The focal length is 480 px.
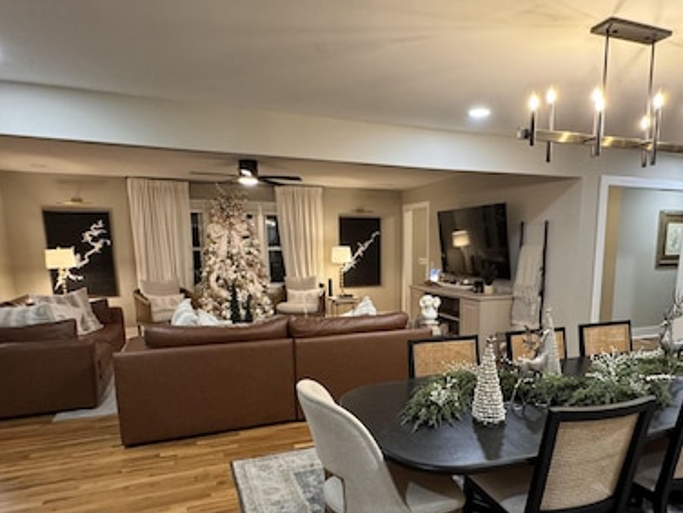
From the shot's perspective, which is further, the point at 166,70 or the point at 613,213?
the point at 613,213

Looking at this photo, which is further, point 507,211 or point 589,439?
point 507,211

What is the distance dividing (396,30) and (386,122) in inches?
72.0

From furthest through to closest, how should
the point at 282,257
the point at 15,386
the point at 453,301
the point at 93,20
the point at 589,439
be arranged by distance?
1. the point at 282,257
2. the point at 453,301
3. the point at 15,386
4. the point at 93,20
5. the point at 589,439

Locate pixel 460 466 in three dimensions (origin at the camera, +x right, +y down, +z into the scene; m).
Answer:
(0.41, 0.72, 1.52)

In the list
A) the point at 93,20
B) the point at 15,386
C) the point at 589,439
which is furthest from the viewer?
the point at 15,386

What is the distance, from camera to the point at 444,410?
1.93m

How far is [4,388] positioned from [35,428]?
1.44 ft

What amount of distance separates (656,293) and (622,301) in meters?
0.64

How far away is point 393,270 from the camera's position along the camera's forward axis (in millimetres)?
8814

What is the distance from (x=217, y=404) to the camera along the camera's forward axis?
11.7ft

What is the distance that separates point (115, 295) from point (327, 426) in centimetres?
687

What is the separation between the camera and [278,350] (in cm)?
369

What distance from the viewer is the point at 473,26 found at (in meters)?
2.27

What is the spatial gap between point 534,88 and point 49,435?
4193 millimetres

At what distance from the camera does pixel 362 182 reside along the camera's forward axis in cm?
778

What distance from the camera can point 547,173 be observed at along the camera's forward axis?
479cm

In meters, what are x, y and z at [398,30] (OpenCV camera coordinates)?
(0.28, -1.01, 2.36)

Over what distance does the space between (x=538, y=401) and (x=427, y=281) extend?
5357mm

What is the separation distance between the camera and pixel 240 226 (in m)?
4.92

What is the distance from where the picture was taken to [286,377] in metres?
3.72

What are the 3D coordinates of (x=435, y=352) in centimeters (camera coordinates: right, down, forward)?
(57, 58, 277)

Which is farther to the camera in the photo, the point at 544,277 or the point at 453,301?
the point at 453,301
